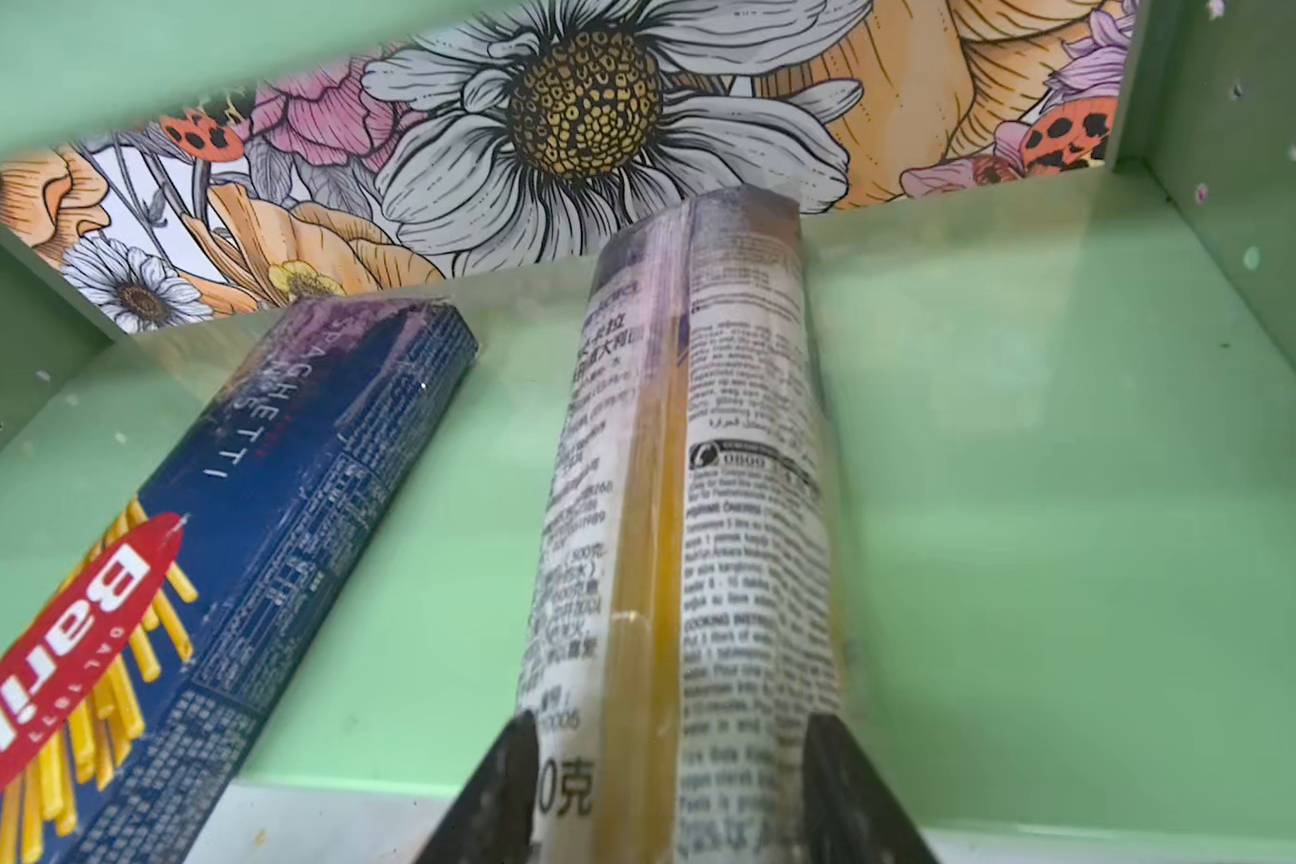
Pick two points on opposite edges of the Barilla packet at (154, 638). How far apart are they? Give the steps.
Real size ≈ 6.8 cm
Edges: (73, 571), (260, 727)
Apparent size = √((260 − 73)² + (727 − 571)²) = 244 px
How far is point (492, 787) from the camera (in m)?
0.08
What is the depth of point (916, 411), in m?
0.18
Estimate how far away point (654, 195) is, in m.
0.40
